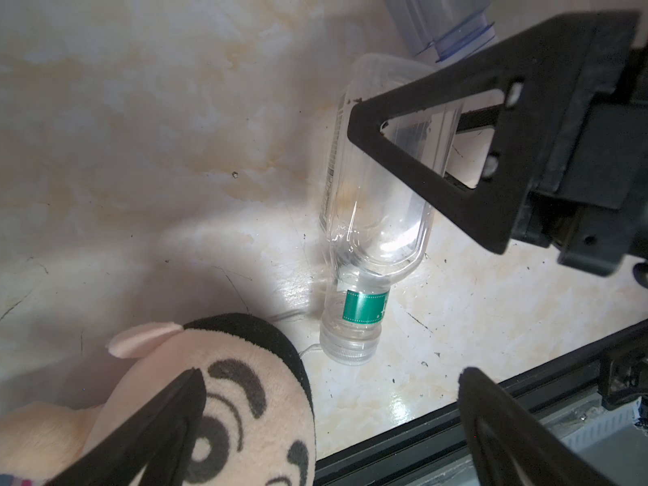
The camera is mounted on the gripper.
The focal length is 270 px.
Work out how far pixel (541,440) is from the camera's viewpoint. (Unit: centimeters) 6.2
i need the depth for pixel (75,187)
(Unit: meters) 0.152
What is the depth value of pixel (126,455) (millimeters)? 66
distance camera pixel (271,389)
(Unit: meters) 0.134
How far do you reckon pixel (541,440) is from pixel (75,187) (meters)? 0.220
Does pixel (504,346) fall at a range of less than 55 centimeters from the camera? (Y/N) Y
